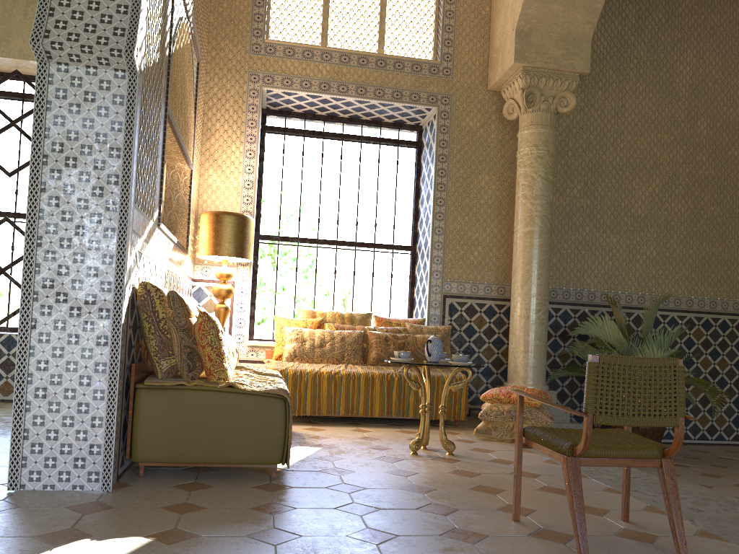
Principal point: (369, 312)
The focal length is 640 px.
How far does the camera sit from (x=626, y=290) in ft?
35.6

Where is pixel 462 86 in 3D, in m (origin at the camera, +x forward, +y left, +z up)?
(10.43, -1.53, 3.70)

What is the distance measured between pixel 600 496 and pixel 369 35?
819cm

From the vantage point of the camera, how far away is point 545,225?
9.64m

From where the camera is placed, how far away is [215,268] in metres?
9.70

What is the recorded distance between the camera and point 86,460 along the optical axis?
4.63 metres

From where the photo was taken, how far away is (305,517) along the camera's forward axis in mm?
4285

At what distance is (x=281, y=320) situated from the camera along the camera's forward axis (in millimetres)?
9425

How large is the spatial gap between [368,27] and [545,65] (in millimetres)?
2996

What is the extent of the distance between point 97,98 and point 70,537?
3057 millimetres

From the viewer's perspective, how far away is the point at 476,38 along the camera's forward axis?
10495mm

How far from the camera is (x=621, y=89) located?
35.8 feet

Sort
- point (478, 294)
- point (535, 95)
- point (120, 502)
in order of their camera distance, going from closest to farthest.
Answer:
point (120, 502), point (535, 95), point (478, 294)

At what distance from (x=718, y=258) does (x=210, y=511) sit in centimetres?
1017

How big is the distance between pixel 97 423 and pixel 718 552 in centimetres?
427

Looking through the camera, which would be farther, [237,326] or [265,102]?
[265,102]

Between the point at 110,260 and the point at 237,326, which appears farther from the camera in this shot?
the point at 237,326

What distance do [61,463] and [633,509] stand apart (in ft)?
14.1

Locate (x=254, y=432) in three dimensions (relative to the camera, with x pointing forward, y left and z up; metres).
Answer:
(5.20, 0.94, -0.97)

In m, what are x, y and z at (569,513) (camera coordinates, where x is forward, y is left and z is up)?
(4.74, -1.48, -1.49)

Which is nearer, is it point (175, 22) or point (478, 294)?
point (175, 22)

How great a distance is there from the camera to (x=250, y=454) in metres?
5.20

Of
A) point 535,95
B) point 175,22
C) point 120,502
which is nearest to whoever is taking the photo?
point 120,502
